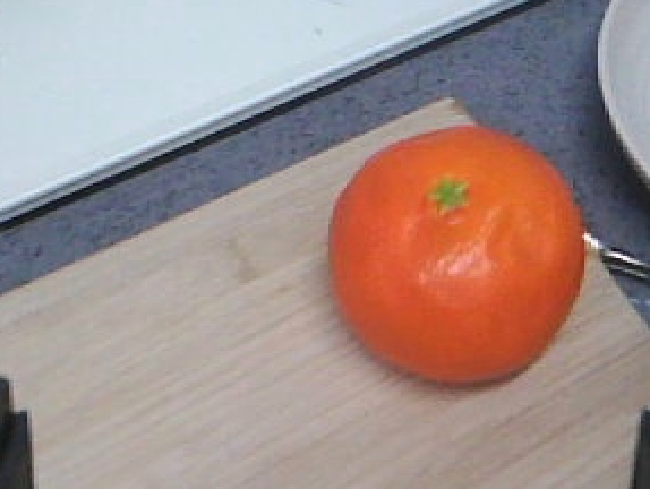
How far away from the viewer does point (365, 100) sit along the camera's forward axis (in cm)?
40.1

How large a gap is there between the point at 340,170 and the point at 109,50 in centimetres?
10.9

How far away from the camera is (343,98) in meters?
0.403

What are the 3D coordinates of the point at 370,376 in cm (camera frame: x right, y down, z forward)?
(1.3, 3.7, 31.8)

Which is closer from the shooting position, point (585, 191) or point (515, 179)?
point (515, 179)

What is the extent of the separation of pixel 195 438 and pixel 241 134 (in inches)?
4.95

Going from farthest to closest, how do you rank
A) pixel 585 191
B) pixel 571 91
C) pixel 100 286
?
pixel 571 91
pixel 585 191
pixel 100 286

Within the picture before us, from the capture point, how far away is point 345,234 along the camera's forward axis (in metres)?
0.299

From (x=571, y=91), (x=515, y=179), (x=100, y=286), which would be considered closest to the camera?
(x=515, y=179)

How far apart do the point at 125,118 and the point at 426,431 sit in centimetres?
15.9

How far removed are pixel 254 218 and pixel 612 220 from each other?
0.117m

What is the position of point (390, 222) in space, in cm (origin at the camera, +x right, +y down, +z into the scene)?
(1.7, -0.6, 28.9)

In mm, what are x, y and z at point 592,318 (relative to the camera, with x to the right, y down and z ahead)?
(78, 21, 327)

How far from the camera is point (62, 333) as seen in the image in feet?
1.065

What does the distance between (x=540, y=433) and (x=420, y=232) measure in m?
0.068

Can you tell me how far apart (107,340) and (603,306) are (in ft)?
0.475

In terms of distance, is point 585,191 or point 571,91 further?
point 571,91

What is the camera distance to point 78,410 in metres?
0.310

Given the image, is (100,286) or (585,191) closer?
(100,286)

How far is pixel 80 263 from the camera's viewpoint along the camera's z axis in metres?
0.339

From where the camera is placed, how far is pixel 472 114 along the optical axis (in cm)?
39.6

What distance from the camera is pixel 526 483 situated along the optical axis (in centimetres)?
29.8

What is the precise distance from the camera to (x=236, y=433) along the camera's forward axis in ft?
1.007
